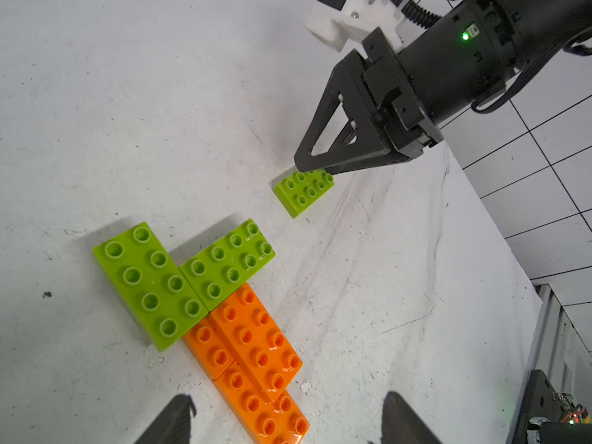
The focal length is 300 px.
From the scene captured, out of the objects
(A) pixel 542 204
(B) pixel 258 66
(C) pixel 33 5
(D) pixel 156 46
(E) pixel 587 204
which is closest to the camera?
(C) pixel 33 5

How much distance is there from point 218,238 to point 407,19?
8.50 inches

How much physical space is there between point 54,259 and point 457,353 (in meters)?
0.366

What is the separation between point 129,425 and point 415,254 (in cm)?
31.2

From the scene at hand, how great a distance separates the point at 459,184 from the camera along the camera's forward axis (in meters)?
0.511

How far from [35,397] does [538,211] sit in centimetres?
64.8

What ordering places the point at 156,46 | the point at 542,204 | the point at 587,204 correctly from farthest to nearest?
the point at 542,204 → the point at 587,204 → the point at 156,46

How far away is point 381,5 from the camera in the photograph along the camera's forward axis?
234 mm

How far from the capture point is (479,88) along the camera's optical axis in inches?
8.00

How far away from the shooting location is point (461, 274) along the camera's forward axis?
0.398 m

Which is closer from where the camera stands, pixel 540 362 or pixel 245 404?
pixel 245 404

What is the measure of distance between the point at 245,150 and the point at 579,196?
512 mm

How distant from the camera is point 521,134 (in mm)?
510

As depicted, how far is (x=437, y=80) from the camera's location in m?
0.205

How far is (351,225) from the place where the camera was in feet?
1.013

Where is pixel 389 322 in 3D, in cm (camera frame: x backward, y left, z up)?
(-28.7, -8.5, -8.8)

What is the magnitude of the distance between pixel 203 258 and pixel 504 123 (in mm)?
545

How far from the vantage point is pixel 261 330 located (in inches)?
7.41

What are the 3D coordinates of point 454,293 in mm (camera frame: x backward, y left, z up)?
(-372, -185, -80)

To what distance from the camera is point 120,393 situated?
147 mm

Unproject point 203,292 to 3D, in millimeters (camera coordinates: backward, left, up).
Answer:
(-175, 55, -40)

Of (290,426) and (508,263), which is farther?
(508,263)

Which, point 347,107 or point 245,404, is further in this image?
point 347,107
